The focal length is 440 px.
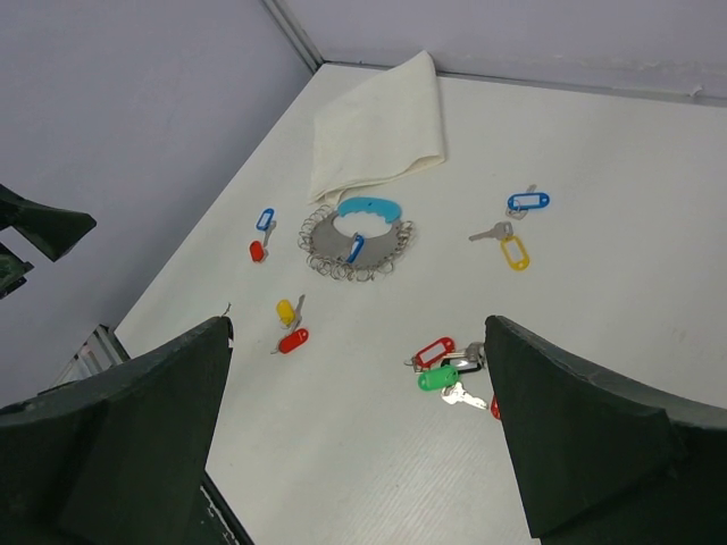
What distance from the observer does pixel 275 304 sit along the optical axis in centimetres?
67.5

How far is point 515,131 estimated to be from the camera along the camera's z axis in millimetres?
608

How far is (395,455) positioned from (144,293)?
0.627 metres

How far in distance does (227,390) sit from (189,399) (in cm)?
56.9

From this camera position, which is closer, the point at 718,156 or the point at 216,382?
the point at 216,382

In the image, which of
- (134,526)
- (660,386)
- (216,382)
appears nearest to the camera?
(134,526)

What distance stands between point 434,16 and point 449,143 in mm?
201

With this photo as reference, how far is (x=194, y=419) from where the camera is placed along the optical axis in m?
0.115

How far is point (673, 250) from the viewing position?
0.440 metres

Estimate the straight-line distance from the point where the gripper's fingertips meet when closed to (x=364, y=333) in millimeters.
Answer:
428

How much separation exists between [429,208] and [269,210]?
0.310 meters

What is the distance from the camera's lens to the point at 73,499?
68 millimetres

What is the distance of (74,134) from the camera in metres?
0.745

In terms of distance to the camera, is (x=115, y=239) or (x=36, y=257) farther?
(x=115, y=239)

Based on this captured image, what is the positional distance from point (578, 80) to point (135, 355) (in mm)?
833

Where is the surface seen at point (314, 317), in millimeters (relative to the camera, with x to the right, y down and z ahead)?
(-69, 61, 626)

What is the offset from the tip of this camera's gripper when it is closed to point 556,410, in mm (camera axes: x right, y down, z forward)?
(44, 13, -53)

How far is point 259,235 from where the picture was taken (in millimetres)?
774

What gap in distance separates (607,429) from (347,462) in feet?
1.539

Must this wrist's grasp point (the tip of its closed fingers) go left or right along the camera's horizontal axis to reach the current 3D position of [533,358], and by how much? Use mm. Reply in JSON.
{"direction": "right", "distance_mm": 43}

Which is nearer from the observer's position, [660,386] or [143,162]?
[660,386]

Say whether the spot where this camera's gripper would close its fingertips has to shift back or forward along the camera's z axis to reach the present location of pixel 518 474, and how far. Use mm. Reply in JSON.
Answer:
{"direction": "back", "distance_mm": 31}

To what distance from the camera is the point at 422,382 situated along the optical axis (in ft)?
1.648

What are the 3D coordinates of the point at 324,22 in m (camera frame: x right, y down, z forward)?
(-0.076, -0.492, 0.860)

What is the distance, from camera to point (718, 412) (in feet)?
0.237

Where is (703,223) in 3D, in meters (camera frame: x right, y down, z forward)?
(0.340, -0.051, 0.438)

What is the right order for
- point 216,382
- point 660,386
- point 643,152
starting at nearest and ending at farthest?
1. point 216,382
2. point 660,386
3. point 643,152
